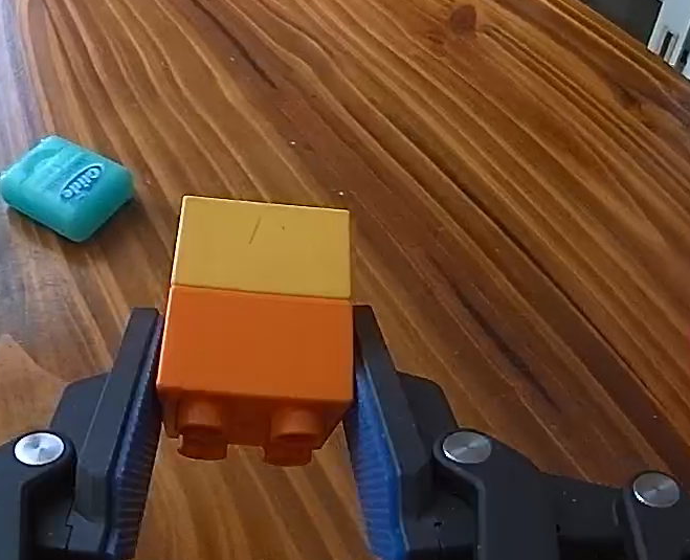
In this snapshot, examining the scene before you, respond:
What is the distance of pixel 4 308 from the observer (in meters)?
0.217

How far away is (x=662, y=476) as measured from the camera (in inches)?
3.07

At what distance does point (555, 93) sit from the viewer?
36.3cm

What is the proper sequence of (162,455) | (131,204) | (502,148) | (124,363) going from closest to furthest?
(124,363) → (162,455) → (131,204) → (502,148)

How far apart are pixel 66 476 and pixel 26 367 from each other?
5.76 inches

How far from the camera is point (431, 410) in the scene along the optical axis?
96mm

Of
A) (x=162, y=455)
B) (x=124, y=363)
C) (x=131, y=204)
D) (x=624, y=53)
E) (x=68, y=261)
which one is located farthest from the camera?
(x=624, y=53)

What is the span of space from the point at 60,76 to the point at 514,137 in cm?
24.8

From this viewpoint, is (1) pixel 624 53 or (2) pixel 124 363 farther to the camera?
(1) pixel 624 53

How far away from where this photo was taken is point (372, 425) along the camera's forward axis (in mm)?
93

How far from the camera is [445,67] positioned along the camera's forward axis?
0.365 m

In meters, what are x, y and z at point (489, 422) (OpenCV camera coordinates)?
(0.051, 0.051, 0.220)

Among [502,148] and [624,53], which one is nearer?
[502,148]

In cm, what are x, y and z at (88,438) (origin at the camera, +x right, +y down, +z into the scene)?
(-3.4, 2.3, 8.2)

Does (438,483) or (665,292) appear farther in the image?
(665,292)

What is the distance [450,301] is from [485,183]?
0.077 meters

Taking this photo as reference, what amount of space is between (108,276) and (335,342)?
6.20 inches

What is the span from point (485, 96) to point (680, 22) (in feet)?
2.944

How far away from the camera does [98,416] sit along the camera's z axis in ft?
0.284

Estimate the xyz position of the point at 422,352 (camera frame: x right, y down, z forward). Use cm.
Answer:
(2.9, 2.7, 23.6)

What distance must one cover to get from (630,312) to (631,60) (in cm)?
23.9

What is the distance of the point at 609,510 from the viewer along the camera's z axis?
0.077 m

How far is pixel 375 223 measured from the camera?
0.274 metres
